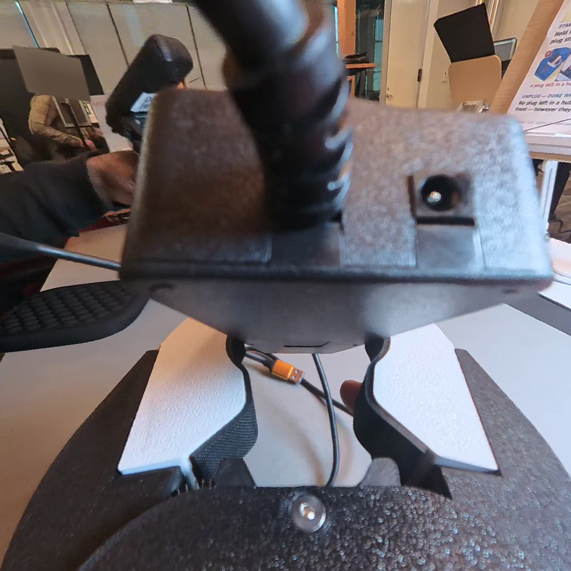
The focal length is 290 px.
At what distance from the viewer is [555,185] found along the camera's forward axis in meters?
1.527

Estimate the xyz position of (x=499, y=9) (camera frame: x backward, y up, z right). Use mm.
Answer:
(-3807, 3514, 2757)

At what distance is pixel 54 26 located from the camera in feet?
17.562

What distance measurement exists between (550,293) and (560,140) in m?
0.170

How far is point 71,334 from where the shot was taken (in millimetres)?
364

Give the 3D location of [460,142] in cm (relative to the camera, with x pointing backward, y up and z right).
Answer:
(-4.7, 2.3, 2.9)

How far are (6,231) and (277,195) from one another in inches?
18.76

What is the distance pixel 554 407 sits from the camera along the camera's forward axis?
212mm

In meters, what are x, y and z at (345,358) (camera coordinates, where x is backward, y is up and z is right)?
(-0.288, -0.076, 0.062)

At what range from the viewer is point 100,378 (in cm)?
31.0

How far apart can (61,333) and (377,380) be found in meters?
0.410

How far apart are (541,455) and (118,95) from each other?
43.1 cm

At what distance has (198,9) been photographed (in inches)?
1.42

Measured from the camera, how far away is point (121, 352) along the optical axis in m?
0.343

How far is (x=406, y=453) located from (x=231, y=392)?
0.045 meters

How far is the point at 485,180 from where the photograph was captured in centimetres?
4.5

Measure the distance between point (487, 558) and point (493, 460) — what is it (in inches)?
0.84

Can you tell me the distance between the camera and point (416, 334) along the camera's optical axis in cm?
9.3
